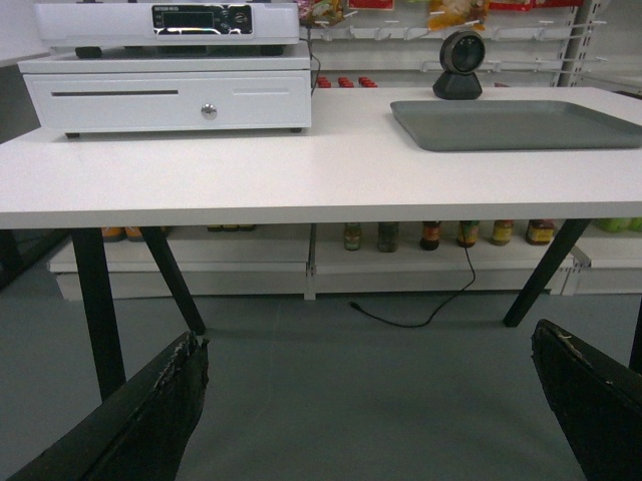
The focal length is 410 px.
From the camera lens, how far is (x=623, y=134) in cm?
64.3

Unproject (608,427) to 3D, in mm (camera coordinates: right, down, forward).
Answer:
(54, 35, 77)

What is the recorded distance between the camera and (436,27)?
1380mm

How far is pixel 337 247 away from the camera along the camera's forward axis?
1504mm

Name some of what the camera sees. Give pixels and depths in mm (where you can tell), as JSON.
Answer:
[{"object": "checkout", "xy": [252, 170], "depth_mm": 512}, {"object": "silver tray", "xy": [517, 122]}]

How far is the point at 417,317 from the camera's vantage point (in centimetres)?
141.0

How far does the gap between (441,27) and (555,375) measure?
1.55m

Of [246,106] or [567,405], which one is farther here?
[246,106]

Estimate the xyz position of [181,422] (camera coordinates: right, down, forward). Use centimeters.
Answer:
(-3.2, 3.8, 8.8)

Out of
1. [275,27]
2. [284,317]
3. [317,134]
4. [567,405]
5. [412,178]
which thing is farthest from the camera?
[284,317]

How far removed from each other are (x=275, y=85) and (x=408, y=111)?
29.2 centimetres

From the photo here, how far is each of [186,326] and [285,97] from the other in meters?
1.00

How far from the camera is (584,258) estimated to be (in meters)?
1.42

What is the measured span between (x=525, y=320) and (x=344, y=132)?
107.7 cm

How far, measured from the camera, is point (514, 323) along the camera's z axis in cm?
134.9

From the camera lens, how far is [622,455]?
2.92 inches

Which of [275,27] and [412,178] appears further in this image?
[275,27]

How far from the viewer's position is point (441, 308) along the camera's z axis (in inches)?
57.01
